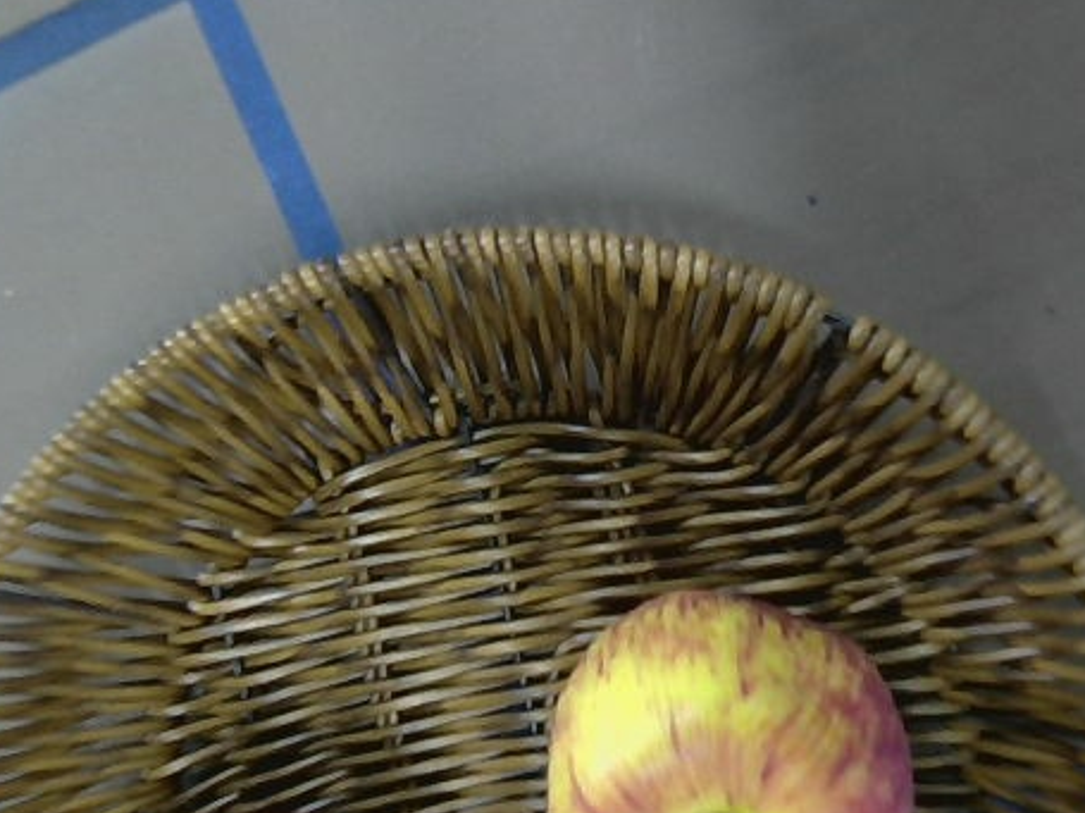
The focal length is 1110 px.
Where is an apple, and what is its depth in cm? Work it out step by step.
Location: (730, 773)
Opposite edges: (549, 807), (912, 807)
Span in pixels = 912 − 549 = 363 px
Real span ≈ 6.8 cm
Depth = focal length × real span ÷ span in pixels = 1110 × 6.8 ÷ 363 = 20.8 cm
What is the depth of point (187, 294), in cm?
25.7
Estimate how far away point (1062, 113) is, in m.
0.236
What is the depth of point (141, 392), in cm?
22.3
